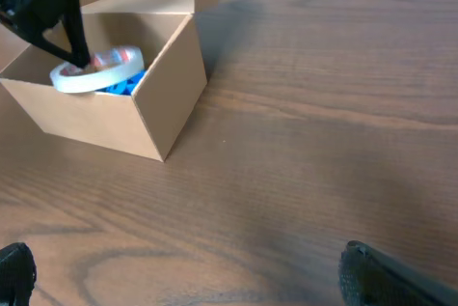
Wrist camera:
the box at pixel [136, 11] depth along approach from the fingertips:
0.344m.
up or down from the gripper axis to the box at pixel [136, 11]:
Up.
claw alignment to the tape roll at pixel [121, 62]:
Left: 0.064m, up: 0.024m.
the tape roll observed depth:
0.313m.
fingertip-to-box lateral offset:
Left: 0.061m.
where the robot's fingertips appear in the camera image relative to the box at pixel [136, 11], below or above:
Below.
